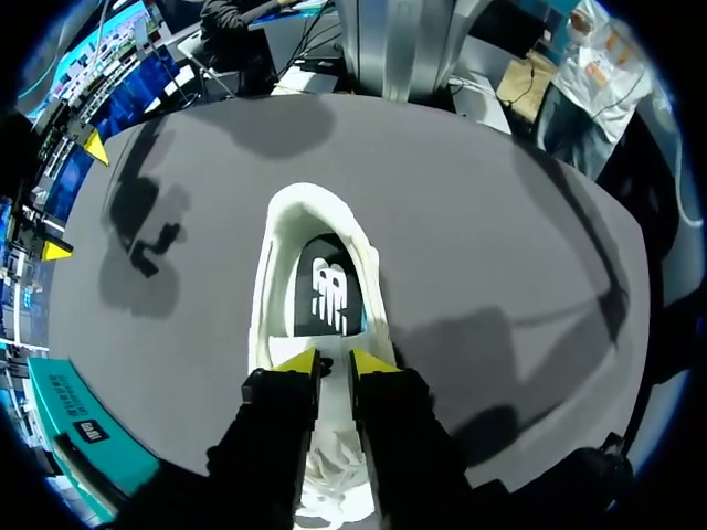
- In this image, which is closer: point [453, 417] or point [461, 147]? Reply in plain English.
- Point [453, 417] sits closer.
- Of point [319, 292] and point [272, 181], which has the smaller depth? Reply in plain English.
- The closer one is point [319, 292].
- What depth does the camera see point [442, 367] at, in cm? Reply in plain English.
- The depth is 19.9 cm.
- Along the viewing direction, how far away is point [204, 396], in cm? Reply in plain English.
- It's 19.4 cm away.
